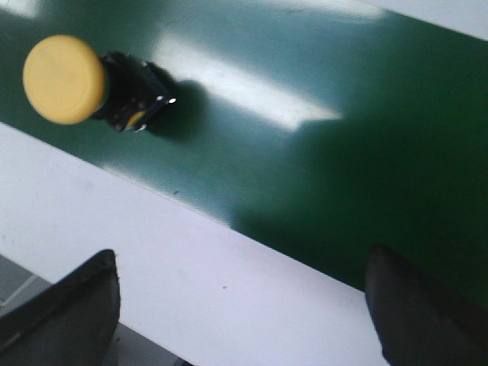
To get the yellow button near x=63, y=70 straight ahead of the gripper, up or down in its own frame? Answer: up
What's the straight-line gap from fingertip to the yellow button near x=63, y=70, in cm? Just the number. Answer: 10.8
